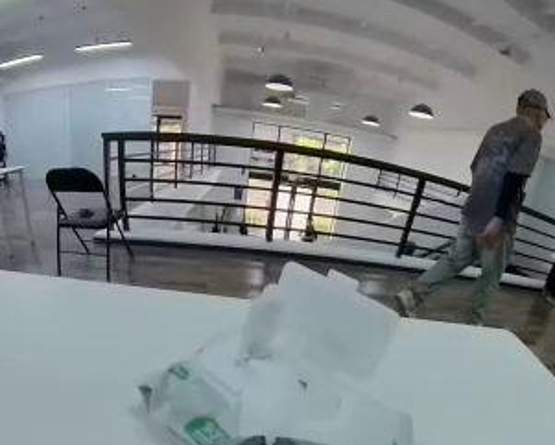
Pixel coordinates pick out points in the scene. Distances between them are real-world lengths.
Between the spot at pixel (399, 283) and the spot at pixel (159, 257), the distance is 2160 millimetres.
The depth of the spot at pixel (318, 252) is 2661 millimetres.
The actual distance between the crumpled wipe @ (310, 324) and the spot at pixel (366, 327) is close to 36 millimetres.
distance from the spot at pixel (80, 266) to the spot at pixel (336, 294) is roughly 2415 millimetres
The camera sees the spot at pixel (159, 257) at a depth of 2253 millimetres.
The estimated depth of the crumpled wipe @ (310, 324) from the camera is 169 millimetres.
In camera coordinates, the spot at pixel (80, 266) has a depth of 1943 millimetres.
